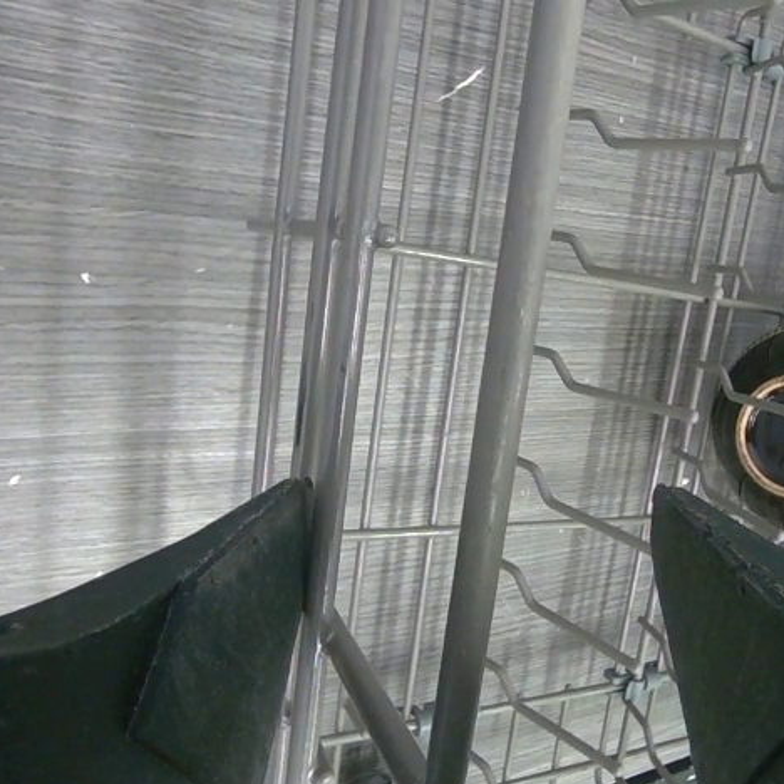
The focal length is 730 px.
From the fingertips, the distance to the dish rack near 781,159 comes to 33 cm.
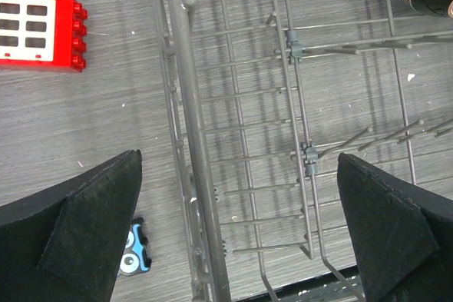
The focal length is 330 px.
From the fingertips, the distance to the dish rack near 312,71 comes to 23 cm.
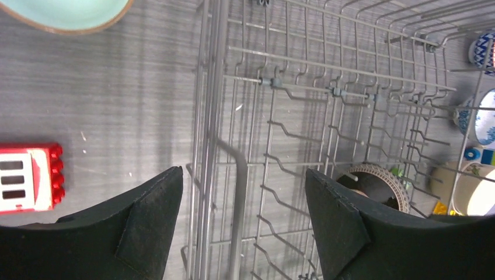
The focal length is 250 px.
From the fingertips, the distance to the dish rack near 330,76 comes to 31 cm.
